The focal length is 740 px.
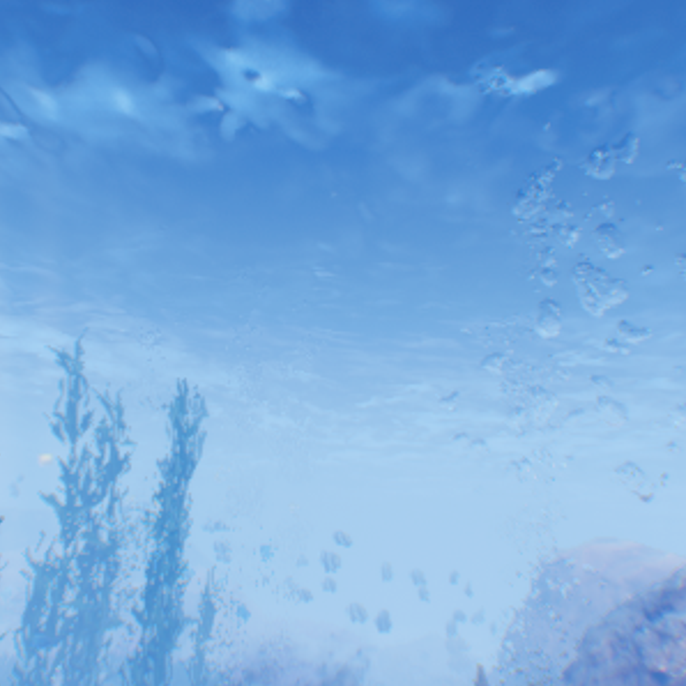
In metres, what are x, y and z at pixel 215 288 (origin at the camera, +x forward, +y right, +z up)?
(24.06, -4.32, 1.85)

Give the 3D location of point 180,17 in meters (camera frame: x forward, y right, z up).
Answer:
(11.59, -2.72, 5.45)

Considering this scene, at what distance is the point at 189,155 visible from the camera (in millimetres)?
15851

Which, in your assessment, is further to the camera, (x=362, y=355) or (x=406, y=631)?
(x=406, y=631)

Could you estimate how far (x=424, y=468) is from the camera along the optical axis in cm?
6310

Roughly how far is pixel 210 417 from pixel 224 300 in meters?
22.8

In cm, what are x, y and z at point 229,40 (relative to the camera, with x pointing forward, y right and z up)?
(1216, -199, 526)

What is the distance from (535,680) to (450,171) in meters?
13.2

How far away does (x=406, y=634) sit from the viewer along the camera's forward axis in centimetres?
6082

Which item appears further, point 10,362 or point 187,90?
point 10,362

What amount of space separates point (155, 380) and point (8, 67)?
25.8m

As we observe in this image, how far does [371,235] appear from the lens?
1976cm

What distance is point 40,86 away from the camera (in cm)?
1340

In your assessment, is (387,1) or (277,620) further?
(277,620)

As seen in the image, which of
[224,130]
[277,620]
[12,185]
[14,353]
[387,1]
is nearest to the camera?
[387,1]

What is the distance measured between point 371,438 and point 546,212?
111 feet

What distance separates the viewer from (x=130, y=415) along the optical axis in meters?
47.4

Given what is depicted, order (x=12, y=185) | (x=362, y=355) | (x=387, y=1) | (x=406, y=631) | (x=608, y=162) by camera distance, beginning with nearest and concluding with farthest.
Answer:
1. (x=387, y=1)
2. (x=608, y=162)
3. (x=12, y=185)
4. (x=362, y=355)
5. (x=406, y=631)

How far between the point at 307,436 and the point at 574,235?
3402 centimetres

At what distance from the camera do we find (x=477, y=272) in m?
22.1

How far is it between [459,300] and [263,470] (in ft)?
166

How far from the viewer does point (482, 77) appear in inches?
519

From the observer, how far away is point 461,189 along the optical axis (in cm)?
1723
